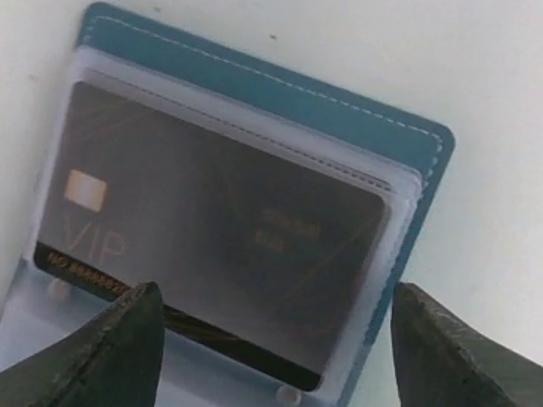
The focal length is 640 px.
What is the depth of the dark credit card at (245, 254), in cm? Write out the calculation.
Real size ≈ 8.6 cm
Opposite edges: (52, 181), (355, 297)
Size in the image = √((355 − 52)² + (297 − 181)²) = 324 px
Depth = focal length × real size ÷ size in the image = 640 × 8.6 ÷ 324 = 17.0 cm
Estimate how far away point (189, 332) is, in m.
0.167
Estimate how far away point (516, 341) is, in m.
0.160
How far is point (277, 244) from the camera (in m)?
0.157
